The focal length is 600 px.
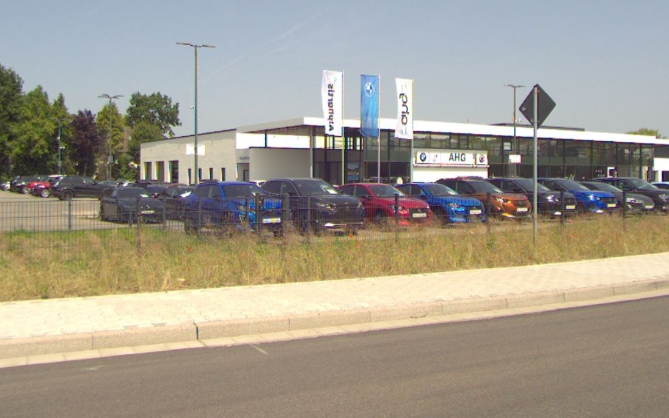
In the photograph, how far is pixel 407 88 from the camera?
38800mm

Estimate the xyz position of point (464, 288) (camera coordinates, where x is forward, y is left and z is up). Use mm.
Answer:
(8294, -1690, -1000)

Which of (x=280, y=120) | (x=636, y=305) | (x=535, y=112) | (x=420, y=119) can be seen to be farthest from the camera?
(x=420, y=119)

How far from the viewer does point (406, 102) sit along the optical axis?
38.8 meters

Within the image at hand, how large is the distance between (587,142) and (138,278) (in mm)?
71472

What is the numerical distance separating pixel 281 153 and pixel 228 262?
48247 mm

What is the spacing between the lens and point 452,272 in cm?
924

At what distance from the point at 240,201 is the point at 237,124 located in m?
41.2

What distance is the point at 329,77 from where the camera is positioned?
1384 inches

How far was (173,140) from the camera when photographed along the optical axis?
238 feet

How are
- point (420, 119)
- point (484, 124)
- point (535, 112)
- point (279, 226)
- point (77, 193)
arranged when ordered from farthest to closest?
point (484, 124) > point (420, 119) > point (77, 193) > point (535, 112) > point (279, 226)

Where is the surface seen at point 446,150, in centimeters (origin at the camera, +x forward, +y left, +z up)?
(5773, -1045, 538)

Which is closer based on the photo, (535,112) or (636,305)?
(636,305)

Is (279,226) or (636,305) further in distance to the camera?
(279,226)

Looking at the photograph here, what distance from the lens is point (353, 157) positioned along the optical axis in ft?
203

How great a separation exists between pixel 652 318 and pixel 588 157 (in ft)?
228

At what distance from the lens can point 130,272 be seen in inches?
303

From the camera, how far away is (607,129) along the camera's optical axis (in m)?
73.7

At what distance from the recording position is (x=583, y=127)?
71.0 meters

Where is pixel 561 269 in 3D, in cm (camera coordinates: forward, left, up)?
(982, -348, -89)

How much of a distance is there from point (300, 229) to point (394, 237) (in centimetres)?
178

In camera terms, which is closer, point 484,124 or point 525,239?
point 525,239

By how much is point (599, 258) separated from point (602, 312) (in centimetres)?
384
